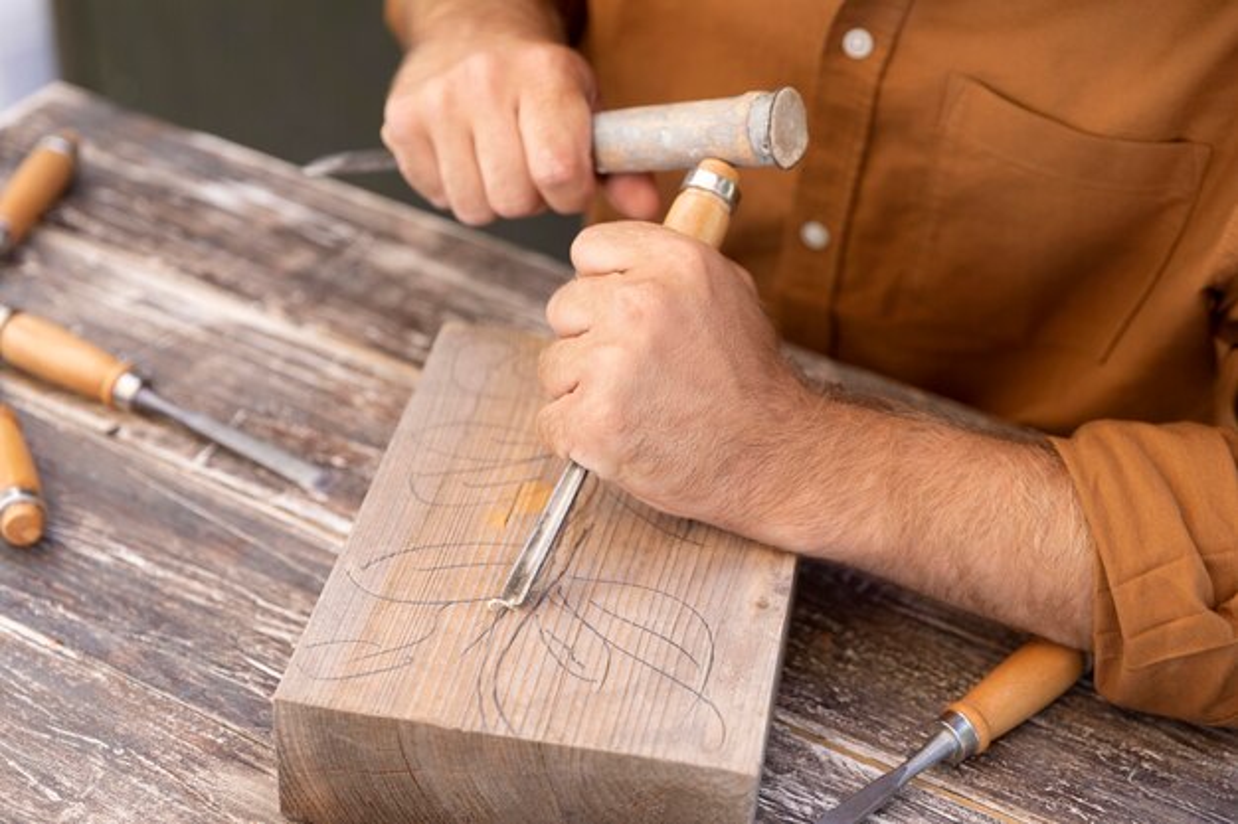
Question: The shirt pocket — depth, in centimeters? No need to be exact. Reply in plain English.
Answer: About 115cm.

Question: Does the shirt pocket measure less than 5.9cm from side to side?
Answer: No

